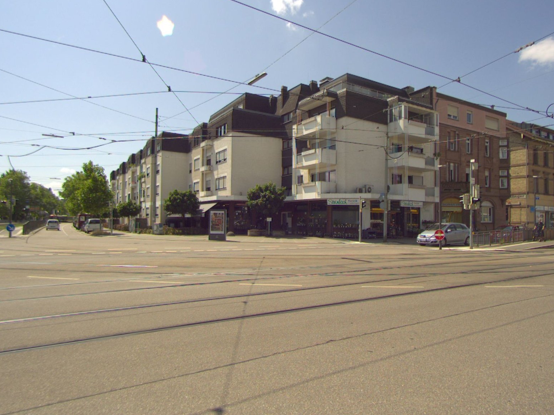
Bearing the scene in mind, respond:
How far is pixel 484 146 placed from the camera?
4284 cm

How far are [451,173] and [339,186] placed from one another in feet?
52.9

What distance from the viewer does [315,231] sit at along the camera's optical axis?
32.7 m

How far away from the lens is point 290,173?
36.9 meters

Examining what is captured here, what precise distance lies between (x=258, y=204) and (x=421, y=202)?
1672 centimetres

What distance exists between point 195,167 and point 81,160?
1227cm

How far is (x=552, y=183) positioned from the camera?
2069 inches

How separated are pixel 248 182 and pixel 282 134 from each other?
6.40 m

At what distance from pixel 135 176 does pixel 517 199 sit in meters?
57.2

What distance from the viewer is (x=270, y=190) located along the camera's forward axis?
31397 mm

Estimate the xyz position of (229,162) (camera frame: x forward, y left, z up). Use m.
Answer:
(35.52, 4.83, 4.40)

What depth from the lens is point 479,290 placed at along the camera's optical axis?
7.82 meters

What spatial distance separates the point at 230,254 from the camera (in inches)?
583

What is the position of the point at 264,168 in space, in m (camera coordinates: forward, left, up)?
(37.65, 1.34, 4.01)

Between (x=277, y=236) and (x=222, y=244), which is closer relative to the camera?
(x=222, y=244)

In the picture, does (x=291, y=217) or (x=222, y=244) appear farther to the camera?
(x=291, y=217)

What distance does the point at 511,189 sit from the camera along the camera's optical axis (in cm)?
4894

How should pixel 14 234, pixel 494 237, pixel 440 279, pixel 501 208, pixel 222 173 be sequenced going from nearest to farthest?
pixel 440 279
pixel 494 237
pixel 14 234
pixel 222 173
pixel 501 208

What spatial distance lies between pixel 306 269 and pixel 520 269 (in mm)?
6882

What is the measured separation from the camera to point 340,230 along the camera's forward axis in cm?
3128

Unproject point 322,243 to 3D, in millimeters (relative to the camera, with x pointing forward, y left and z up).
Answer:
(22619, -2920, -2191)

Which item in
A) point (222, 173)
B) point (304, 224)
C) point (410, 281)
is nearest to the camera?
point (410, 281)

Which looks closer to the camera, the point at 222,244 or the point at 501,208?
the point at 222,244
